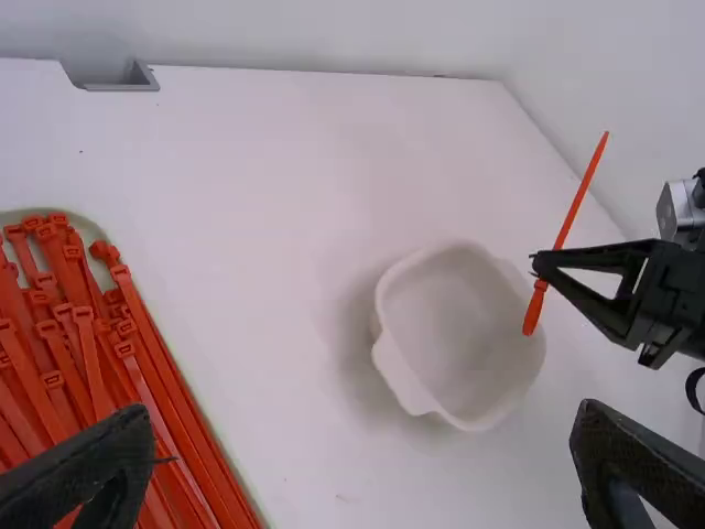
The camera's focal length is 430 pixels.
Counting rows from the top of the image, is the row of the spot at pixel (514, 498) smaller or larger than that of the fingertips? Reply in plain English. The row number is larger for the spot at pixel (514, 498).
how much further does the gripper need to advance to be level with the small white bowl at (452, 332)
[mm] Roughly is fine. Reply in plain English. Looking down the gripper's axis, the fingertips are behind the small white bowl by 270 millimetres.
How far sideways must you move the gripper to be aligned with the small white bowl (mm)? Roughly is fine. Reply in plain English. The left/right gap between the gripper fingers and the small white bowl measures 85 millimetres right.
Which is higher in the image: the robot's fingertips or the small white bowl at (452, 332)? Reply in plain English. The small white bowl at (452, 332) is higher in the image.
